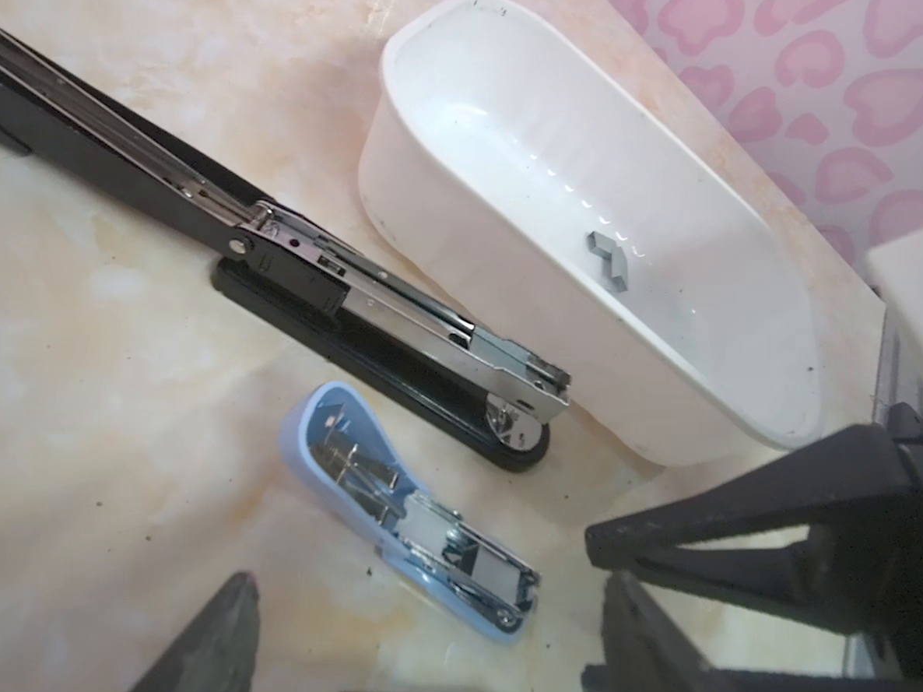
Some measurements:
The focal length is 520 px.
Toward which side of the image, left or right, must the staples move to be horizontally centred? left
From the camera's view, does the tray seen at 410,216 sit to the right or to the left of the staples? left
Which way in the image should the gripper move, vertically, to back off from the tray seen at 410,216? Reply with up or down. down
